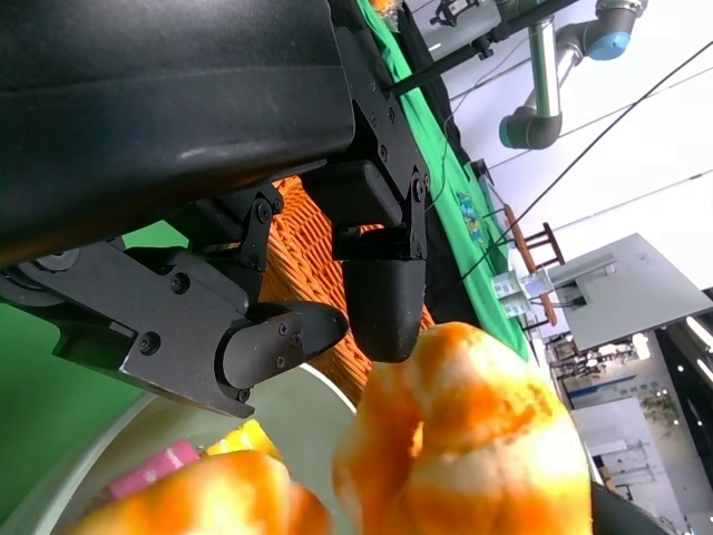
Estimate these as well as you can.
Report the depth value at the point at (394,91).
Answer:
about 77.9 cm
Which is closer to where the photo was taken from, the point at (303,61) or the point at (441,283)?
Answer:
the point at (303,61)
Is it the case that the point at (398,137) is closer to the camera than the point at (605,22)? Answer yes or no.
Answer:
yes
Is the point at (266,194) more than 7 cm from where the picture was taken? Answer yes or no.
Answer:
yes
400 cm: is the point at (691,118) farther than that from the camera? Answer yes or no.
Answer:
no
